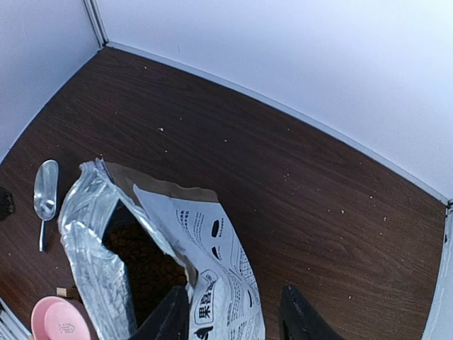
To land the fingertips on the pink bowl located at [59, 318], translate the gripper 303 mm left, 271 mm down and 96 mm forward.
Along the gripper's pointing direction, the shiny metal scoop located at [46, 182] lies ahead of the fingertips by 262 mm.
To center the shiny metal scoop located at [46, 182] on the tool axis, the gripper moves 355 mm left and 85 mm down.
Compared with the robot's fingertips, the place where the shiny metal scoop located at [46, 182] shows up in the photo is higher.
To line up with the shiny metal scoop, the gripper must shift left.
